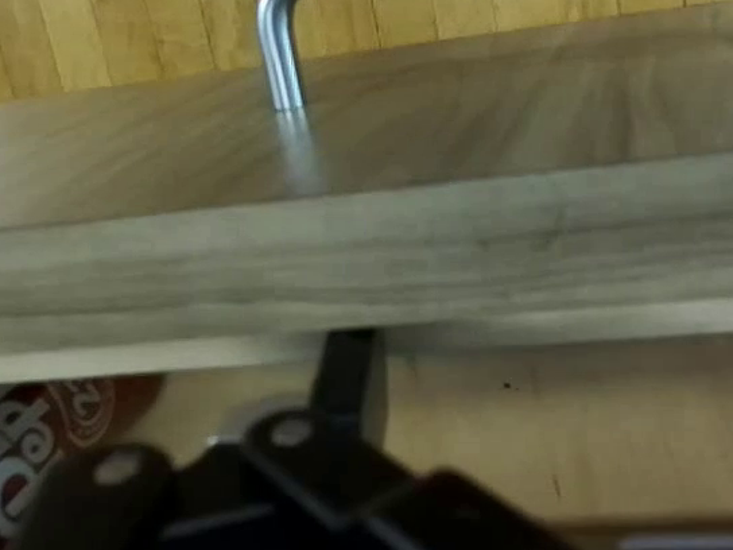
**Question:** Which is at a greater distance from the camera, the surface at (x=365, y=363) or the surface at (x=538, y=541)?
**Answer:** the surface at (x=365, y=363)

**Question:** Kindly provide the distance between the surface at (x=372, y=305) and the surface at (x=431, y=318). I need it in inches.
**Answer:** 0.4 inches

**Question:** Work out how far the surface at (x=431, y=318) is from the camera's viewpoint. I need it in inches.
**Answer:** 5.9 inches

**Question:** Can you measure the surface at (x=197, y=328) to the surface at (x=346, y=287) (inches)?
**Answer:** 1.0 inches

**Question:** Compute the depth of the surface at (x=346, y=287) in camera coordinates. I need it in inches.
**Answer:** 6.0 inches

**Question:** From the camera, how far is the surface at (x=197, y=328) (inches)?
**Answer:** 6.3 inches

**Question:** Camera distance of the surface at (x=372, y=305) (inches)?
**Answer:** 5.9 inches

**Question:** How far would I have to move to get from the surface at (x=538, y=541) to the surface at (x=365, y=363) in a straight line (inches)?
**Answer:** 2.1 inches

